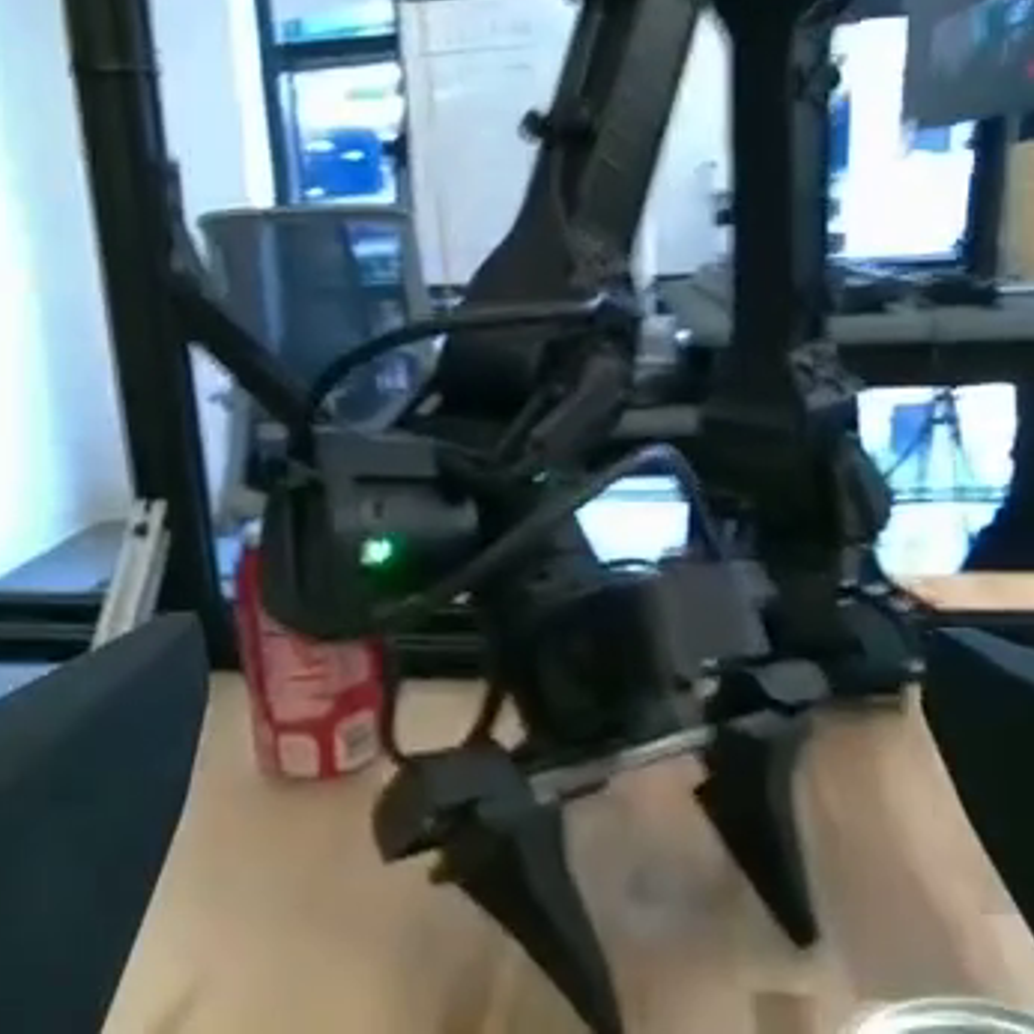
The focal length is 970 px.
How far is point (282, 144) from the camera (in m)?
3.303
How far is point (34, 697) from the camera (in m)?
0.082
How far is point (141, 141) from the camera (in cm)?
51.0
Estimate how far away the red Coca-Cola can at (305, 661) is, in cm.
45.0
